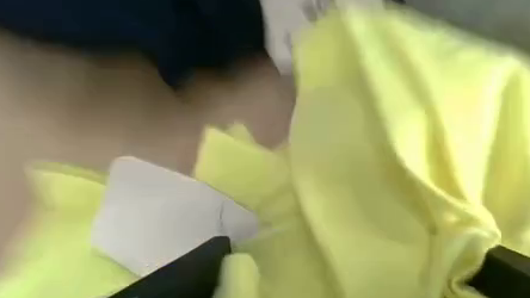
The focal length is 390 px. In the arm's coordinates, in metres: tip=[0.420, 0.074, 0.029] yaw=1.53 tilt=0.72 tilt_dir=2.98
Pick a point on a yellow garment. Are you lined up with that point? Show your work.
Yellow garment: at (382, 210)
Where the gripper would land if lowered straight down: (359, 252)
Offset right in the image ≈ 0.003 m
Offset up in the image ≈ 0.007 m
Image right, in the arm's axes = (cos(yaw), sin(yaw)) = (cos(1.53), sin(1.53)) = (0.041, 0.999)
Image up, in the arm's axes = (-sin(yaw), cos(yaw)) = (-0.999, 0.041)
Move = offset right × image right + offset up × image up = 0.003 × (0.041, 0.999) + 0.007 × (-0.999, 0.041) = (-0.007, 0.003) m
New position = tip + move = (0.420, 0.074) + (-0.007, 0.003) = (0.413, 0.077) m
Distance to move = √((-0.007)² + 0.003²) = 0.008 m
Lined up (within 0.02 m)? 0.008 < 0.02, so yes
